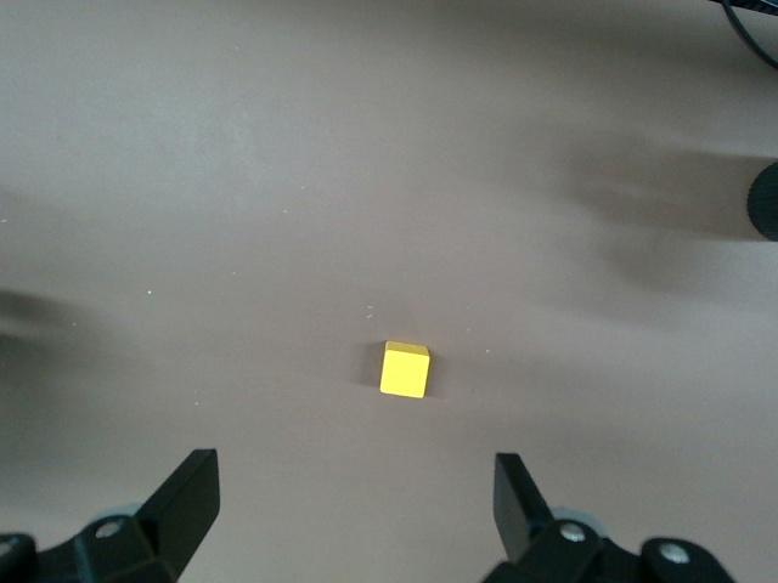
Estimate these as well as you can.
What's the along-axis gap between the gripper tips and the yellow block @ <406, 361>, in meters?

Approx. 0.352m.

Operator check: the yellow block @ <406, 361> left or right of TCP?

Right.

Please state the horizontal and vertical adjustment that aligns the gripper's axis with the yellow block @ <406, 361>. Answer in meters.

Right by 0.030m / down by 0.056m.

